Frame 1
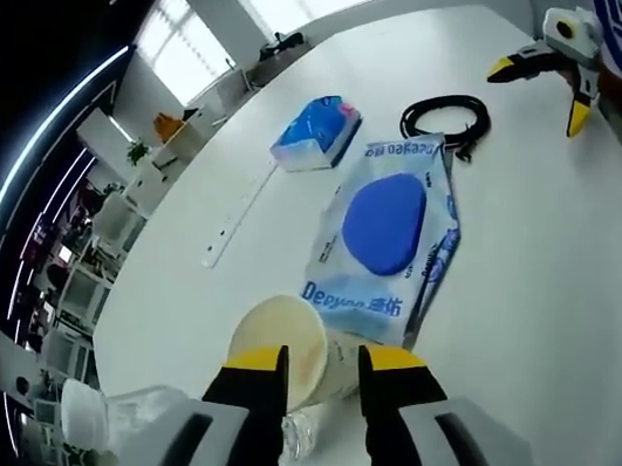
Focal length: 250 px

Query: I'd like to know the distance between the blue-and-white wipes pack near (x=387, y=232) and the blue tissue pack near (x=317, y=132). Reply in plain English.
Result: Best guess: 19.2 cm.
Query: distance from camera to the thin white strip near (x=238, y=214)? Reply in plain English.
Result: Roughly 41.6 cm from the viewpoint.
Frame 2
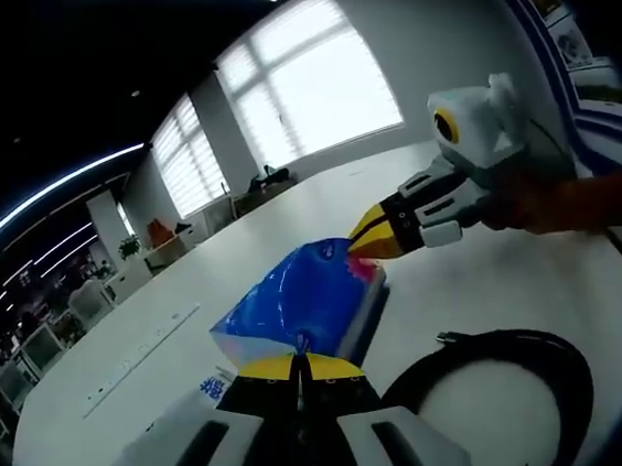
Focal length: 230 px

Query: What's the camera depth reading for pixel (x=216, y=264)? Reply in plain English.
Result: About 55.7 cm from the camera.
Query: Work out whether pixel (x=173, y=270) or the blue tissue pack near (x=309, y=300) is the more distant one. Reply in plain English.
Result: Pixel (x=173, y=270) is deeper.
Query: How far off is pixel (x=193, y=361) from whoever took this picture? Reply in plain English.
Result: Depth: 21.4 cm.
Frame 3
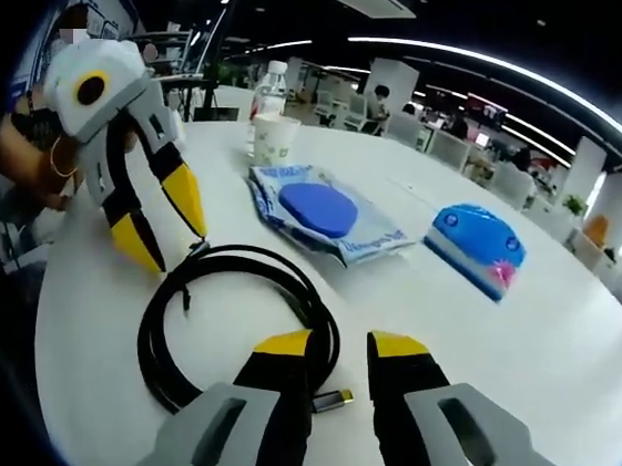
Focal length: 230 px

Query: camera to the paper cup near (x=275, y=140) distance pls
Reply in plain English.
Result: 32.6 cm or so.
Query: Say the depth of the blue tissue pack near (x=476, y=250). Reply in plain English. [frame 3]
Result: About 23.3 cm from the camera.
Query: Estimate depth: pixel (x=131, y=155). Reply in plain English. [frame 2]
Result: It's 366.8 cm away.
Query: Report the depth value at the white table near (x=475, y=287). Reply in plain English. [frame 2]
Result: 16.1 cm, roughly.
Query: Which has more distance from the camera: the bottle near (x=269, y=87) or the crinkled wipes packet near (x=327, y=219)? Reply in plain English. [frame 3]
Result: The bottle sits farther back.
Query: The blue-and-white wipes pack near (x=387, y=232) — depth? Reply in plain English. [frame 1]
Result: Roughly 22.1 cm.
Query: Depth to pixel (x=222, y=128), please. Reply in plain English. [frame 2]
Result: Around 277.7 cm.
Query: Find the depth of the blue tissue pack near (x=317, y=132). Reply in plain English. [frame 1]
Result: It's about 33.5 cm away.
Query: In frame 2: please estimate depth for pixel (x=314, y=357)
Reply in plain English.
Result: It's about 10.1 cm away.
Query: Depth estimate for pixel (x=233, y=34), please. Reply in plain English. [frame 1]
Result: Estimated at 220.3 cm.
